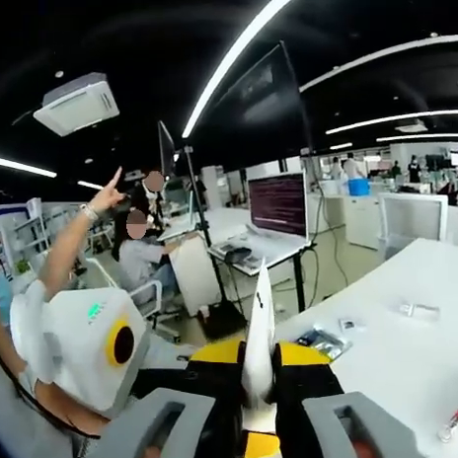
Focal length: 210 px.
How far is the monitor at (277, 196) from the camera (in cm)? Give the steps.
Physical span ≈ 21.2 cm
Edges: (276, 175), (279, 231)
Span in pixels = √((279 - 276)² + (231 - 175)²) = 56 px
Distance = focal length × physical span / span in pixels = 210 × 21.2 / 56 = 79.5 cm
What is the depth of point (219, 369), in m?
0.076
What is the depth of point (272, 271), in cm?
218.6
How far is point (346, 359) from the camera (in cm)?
35.2
